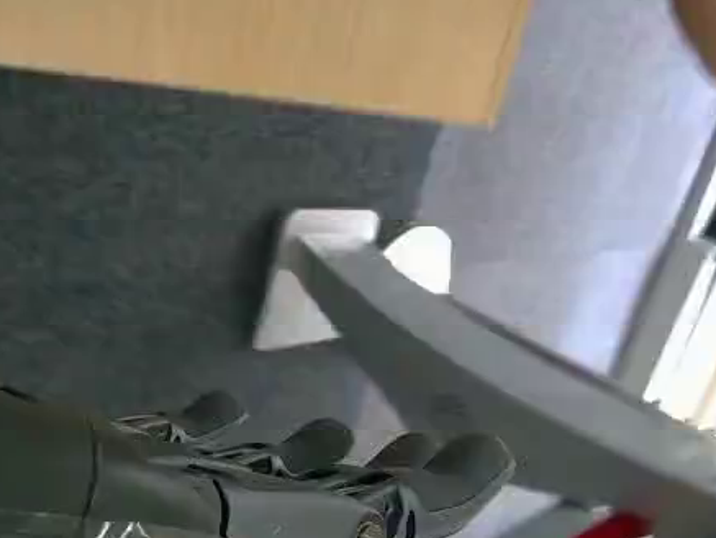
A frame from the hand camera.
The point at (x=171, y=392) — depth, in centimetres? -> Around 158.2 centimetres.
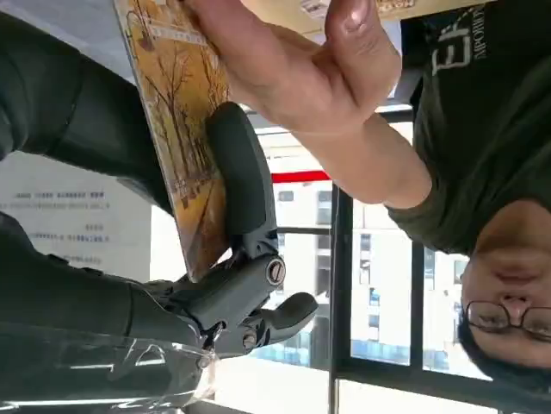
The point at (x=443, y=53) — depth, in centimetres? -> Around 80.5 centimetres.
